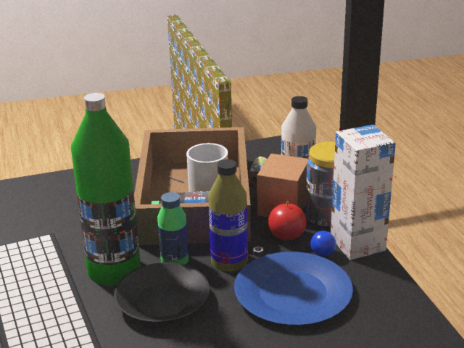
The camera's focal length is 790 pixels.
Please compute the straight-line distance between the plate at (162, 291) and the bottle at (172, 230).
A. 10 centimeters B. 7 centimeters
A
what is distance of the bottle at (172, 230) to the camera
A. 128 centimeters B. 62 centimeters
A
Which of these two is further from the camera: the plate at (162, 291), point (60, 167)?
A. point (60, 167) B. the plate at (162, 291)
A
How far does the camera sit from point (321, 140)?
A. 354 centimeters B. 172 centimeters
A
